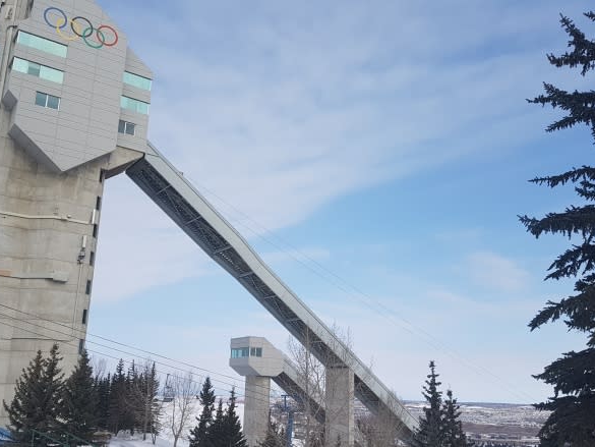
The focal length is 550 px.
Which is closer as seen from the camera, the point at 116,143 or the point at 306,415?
the point at 306,415

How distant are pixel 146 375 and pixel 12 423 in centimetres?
3466

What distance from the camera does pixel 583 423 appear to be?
13001 mm

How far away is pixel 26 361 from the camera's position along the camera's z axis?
46797mm

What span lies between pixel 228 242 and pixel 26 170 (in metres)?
19.7

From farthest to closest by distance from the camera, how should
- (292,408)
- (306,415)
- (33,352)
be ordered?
(292,408)
(33,352)
(306,415)

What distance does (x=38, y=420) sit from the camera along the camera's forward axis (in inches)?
1338

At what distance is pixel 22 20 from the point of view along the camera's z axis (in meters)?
49.6

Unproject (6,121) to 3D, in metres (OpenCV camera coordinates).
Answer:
(-26.84, -9.38, 50.75)

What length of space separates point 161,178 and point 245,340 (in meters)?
19.9

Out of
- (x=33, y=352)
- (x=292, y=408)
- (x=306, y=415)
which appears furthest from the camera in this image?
(x=292, y=408)

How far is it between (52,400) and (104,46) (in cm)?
3417

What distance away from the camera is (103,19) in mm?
54357

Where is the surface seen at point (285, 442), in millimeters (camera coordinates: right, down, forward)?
(-1110, 19832, 49605)

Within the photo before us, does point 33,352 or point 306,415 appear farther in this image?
point 33,352

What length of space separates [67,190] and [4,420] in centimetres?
2014

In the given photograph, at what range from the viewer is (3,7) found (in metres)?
53.8

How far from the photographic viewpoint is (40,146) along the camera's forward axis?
48.2 m

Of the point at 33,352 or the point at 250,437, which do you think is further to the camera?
the point at 250,437

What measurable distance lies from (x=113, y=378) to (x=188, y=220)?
23555mm

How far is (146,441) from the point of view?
2137 inches

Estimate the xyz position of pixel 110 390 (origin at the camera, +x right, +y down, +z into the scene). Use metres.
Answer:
(-19.95, 17.79, 58.52)

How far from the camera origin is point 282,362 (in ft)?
197
